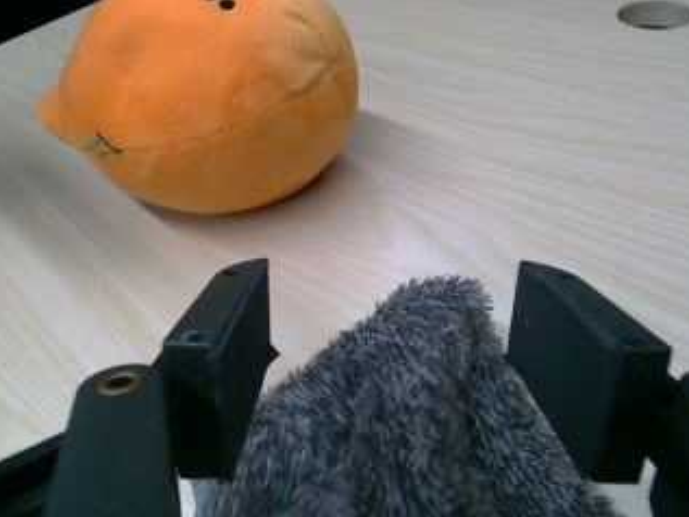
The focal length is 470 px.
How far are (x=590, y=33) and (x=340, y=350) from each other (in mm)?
310

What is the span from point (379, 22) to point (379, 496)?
378 millimetres

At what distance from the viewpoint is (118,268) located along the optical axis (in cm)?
23.8

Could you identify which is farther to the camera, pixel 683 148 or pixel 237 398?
pixel 683 148

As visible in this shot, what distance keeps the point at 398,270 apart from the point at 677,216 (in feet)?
0.407

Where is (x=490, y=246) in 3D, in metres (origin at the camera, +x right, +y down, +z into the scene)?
(0.065, -0.005, 0.210)

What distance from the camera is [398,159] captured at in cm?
26.2

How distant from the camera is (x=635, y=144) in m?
0.241

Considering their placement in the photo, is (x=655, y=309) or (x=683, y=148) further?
(x=683, y=148)

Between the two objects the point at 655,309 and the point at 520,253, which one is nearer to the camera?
the point at 655,309

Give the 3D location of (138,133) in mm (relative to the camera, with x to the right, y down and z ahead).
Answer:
(-86, -52, 195)

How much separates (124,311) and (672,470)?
0.212 meters

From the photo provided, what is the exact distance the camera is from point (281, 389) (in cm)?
15.1

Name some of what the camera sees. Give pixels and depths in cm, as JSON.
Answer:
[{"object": "grey fuzzy cloth", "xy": [407, 422], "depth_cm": 11.4}]

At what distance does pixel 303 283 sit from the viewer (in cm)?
21.2

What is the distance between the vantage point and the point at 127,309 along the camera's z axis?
218 mm

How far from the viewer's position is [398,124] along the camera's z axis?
28.5 cm

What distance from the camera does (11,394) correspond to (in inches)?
7.71
